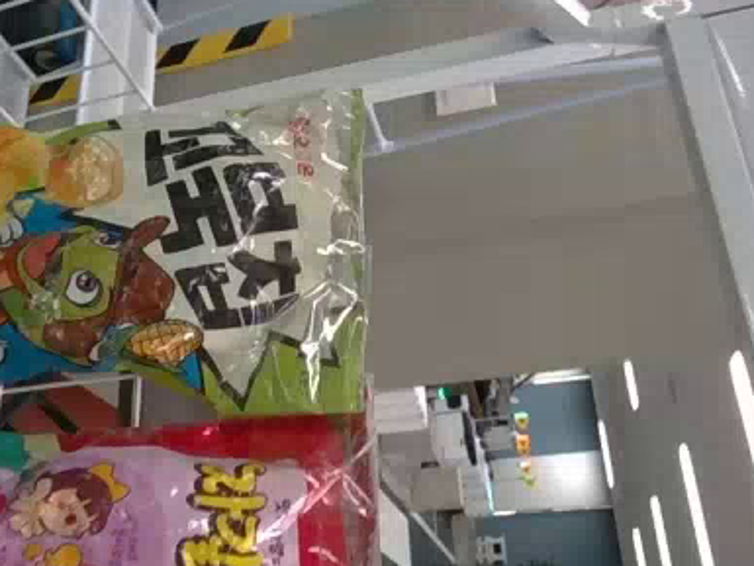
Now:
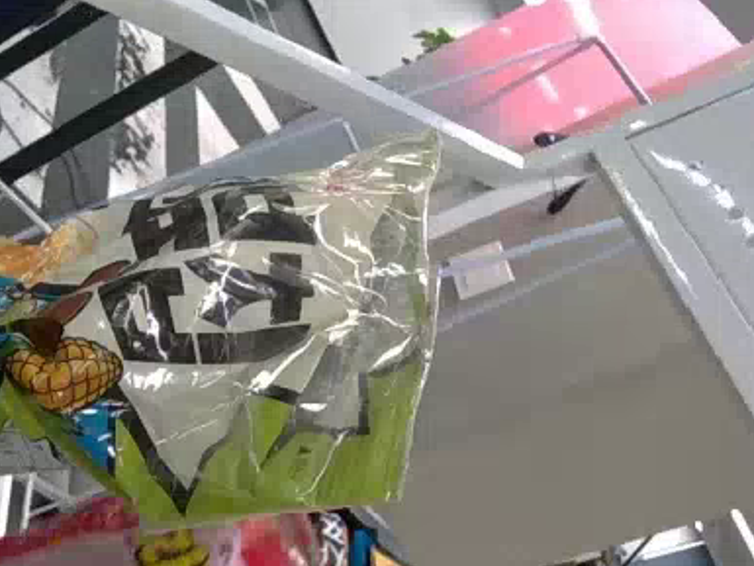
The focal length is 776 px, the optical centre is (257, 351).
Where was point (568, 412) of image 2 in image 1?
[515, 248]
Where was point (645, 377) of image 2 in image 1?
[596, 227]
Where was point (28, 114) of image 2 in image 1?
out of view
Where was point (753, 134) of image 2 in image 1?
out of view
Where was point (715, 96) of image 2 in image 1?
out of view
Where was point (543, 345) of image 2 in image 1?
[508, 178]
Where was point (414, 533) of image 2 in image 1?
hidden
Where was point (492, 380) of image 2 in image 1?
[451, 204]
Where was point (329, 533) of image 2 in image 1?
hidden
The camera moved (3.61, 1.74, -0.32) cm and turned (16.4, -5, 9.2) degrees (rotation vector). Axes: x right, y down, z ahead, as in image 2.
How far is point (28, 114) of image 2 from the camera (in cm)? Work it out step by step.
Same point in image 1: out of view, so can't triangulate
Estimated depth: about 259.4 cm
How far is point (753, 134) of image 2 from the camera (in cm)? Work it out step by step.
Same point in image 1: out of view, so can't triangulate
Estimated depth: about 31.4 cm
